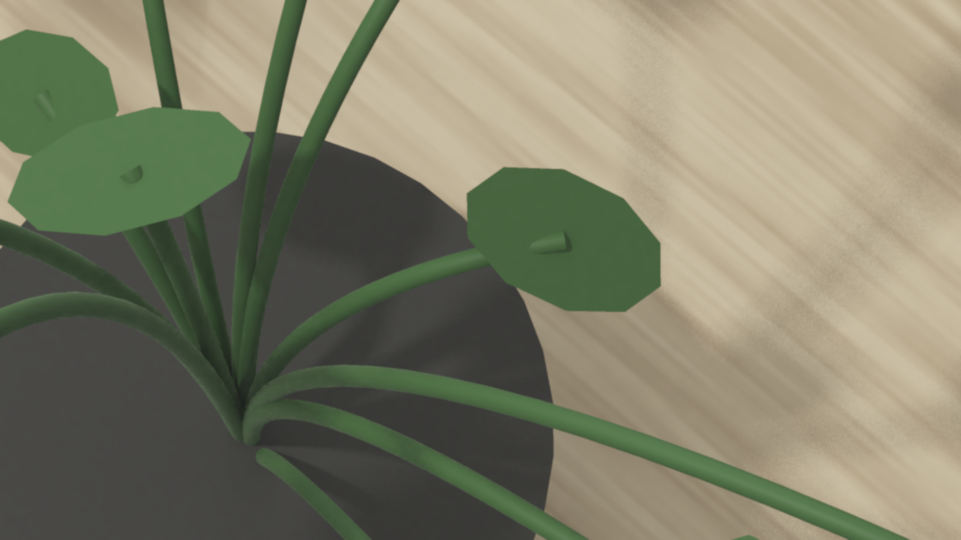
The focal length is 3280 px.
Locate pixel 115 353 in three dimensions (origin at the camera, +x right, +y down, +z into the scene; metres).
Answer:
(-0.081, 0.019, 0.731)

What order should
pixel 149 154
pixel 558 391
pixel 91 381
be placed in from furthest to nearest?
pixel 558 391
pixel 91 381
pixel 149 154

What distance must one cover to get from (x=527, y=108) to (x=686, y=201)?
0.049 meters

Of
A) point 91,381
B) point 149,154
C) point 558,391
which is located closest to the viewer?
point 149,154

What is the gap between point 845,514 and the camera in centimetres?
51.3

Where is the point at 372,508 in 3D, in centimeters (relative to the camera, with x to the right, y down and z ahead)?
(-2.4, 5.2, 72.3)

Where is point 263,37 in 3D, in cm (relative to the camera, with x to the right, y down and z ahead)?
(-5.8, -6.2, 87.9)

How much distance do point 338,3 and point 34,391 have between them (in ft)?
0.626

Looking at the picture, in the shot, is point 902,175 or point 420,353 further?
point 902,175

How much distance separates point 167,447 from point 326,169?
0.072m

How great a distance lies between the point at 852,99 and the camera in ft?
2.870

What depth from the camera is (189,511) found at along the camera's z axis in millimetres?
723

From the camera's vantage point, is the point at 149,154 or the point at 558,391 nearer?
the point at 149,154

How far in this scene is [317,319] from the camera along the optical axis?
0.633 meters

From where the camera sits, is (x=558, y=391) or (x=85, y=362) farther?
(x=558, y=391)

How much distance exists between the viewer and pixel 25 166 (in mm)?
564

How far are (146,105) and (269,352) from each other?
0.529 feet

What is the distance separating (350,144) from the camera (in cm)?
87.2

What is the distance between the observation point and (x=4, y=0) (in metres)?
0.881

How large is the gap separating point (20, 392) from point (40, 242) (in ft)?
0.681

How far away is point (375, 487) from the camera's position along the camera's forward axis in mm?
724

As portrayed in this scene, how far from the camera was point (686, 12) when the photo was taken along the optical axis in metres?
0.880

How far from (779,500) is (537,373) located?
21.7 centimetres
